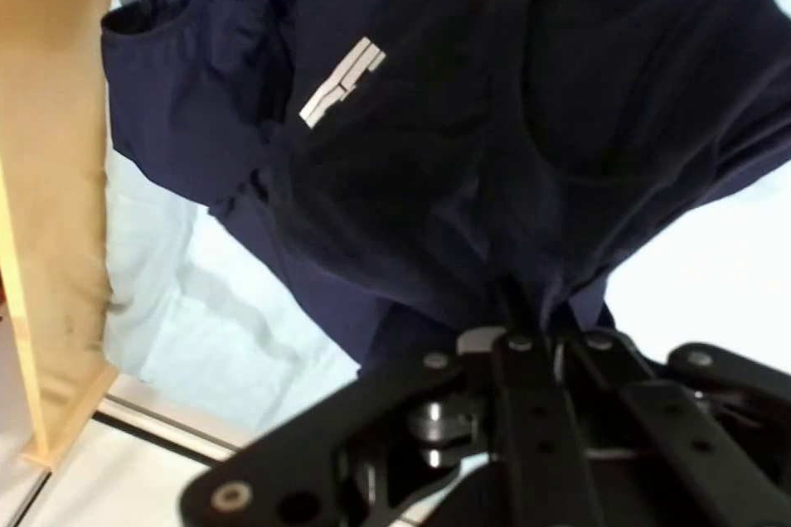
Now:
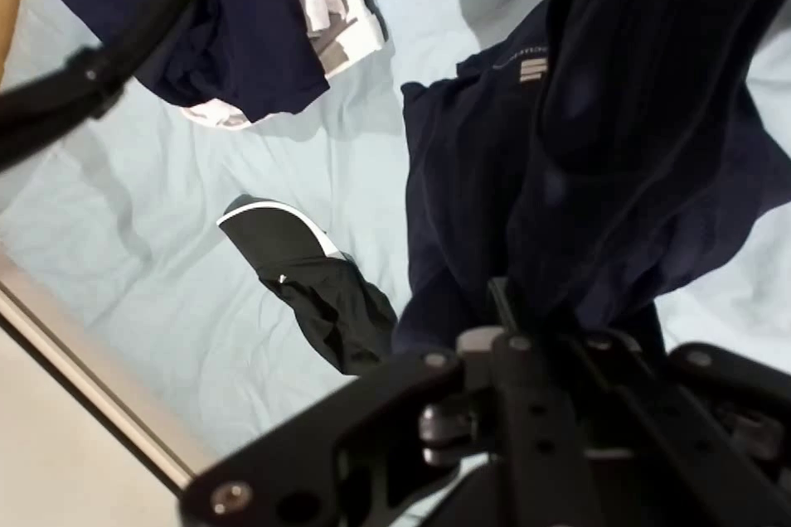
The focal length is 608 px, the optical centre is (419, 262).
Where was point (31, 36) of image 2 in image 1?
[128, 215]
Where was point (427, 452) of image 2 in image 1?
moved
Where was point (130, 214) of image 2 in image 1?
[267, 329]
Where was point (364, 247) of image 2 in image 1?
hidden
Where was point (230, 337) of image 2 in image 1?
hidden
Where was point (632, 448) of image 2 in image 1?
on the gripper
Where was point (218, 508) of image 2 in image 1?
on the gripper
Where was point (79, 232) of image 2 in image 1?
[221, 358]
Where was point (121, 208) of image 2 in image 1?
[255, 326]
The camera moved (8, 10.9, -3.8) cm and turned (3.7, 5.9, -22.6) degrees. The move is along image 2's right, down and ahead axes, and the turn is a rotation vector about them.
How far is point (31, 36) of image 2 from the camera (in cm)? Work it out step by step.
Same point in image 1: (128, 215)
Lens distortion: small
Without the rotation = (128, 215) rotated by (-3.7, -5.9, 22.6) degrees = (87, 126)
Parallax in y = 126 - 36 = 90 px
Pixels from centre = 126 - 262 = -136 px
Depth = (focal length · move down - pixels from centre · move ahead) / parallax = (608 · 10.9 - (-136) · (-3.8)) / 90 = (6627.2 - 516.8) / 90 = 6110.4 / 90 = 67.9 cm
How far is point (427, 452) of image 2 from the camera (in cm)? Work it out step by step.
Same point in image 1: it moved, so can't triangulate
Depth ≈ 12.4 cm
